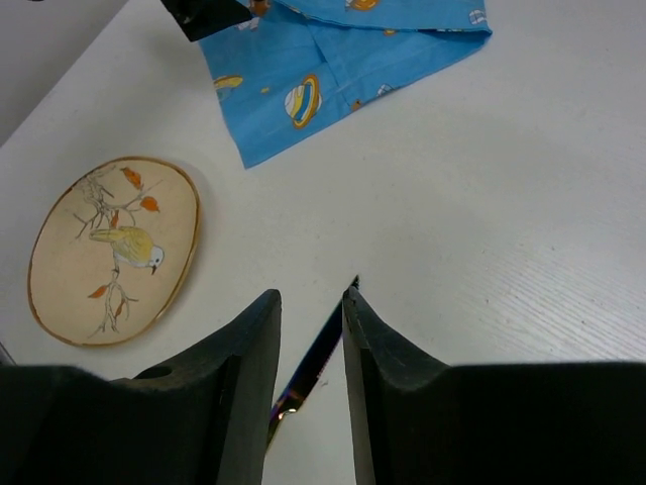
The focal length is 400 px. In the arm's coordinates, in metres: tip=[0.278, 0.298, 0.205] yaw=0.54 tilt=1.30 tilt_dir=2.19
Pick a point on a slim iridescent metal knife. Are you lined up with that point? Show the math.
Slim iridescent metal knife: at (317, 349)
Where the gripper would land if it went straight down: (382, 361)
Gap right in the image ≈ -0.052 m
Gap up in the image ≈ 0.011 m
Image right, in the arm's axes = (cos(yaw), sin(yaw)) = (cos(0.54), sin(0.54)) = (0.858, 0.514)
Image up, in the arm's axes = (-sin(yaw), cos(yaw)) = (-0.514, 0.858)
Move = gap right · image right + gap up · image up = -0.052 · (0.858, 0.514) + 0.011 · (-0.514, 0.858) = (-0.050, -0.017) m
Goal = tip + move = (0.278, 0.298) + (-0.050, -0.017) = (0.228, 0.281) m
Distance to move = √((-0.050)² + (-0.017)²) = 0.053 m
Lined up (within 0.02 m)? 0.053 ≥ 0.02, so no
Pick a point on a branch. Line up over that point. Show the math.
Branch: at (114, 271)
Where the gripper would land if it went straight down: (382, 361)
Gap right in the image ≈ -0.258 m
Gap up in the image ≈ 0.094 m
Image right, in the arm's axes = (cos(yaw), sin(yaw)) = (cos(0.54), sin(0.54)) = (0.858, 0.514)
Image up, in the arm's axes = (-sin(yaw), cos(yaw)) = (-0.514, 0.858)
Move = gap right · image right + gap up · image up = -0.258 · (0.858, 0.514) + 0.094 · (-0.514, 0.858) = (-0.270, -0.052) m
Goal = tip + move = (0.278, 0.298) + (-0.270, -0.052) = (0.008, 0.246) m
Distance to move = √((-0.270)² + (-0.052)²) = 0.275 m
Lined up already (within 0.02 m)? 0.275 ≥ 0.02, so no
